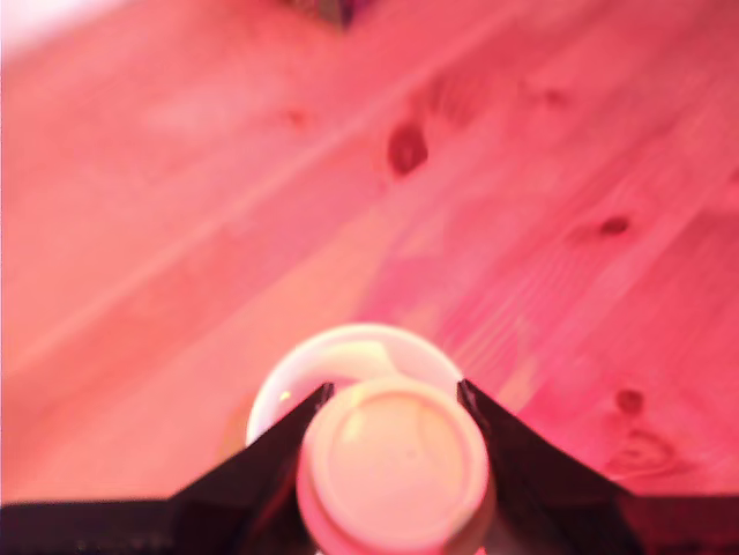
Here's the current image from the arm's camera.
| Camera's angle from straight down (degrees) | 25° |
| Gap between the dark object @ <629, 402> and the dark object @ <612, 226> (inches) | 3.7 inches |
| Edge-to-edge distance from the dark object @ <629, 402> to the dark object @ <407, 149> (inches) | 6.7 inches |
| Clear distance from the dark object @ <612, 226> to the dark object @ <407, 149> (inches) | 4.4 inches |
